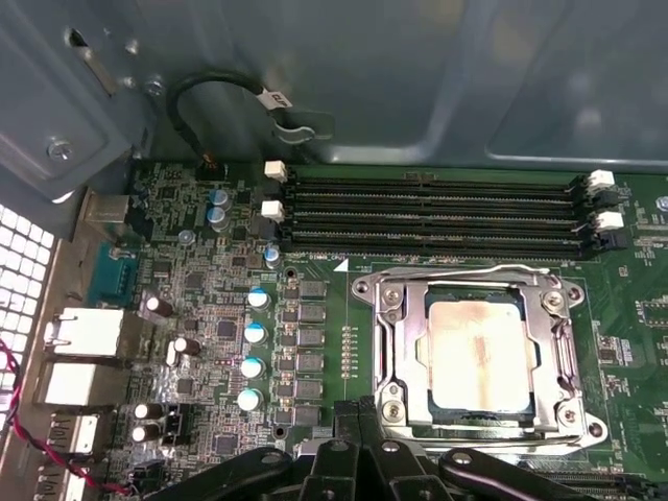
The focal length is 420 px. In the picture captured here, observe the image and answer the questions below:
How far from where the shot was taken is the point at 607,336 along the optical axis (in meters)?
0.177

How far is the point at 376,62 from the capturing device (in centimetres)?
14.9

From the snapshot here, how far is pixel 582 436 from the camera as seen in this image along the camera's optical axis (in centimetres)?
16.1

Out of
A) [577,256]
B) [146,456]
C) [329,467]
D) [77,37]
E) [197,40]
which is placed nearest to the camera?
[329,467]

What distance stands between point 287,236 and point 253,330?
4.2 centimetres

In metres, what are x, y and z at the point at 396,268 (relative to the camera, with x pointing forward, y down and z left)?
(0.186, 0.006, -0.029)

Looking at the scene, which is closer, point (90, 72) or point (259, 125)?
point (90, 72)

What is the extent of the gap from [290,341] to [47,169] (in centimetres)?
10.7

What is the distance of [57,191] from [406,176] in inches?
5.71

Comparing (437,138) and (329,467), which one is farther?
(437,138)

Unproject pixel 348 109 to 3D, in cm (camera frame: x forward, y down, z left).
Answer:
(17.3, -6.1, -0.7)

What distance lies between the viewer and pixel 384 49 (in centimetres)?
14.3

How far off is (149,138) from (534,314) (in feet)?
0.575

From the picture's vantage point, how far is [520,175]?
0.201 meters

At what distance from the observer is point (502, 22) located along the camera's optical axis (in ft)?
0.423

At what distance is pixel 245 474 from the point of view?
9.3 cm

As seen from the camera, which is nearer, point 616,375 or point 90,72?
point 90,72

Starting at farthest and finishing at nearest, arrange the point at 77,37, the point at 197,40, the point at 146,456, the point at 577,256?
the point at 577,256, the point at 146,456, the point at 197,40, the point at 77,37

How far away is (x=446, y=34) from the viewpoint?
136 millimetres

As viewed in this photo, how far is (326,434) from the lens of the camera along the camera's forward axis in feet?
0.535

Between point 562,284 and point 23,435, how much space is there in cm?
20.7

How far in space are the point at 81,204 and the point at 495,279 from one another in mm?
176

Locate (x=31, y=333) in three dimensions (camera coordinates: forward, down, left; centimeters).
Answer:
(14.2, 2.7, 10.4)
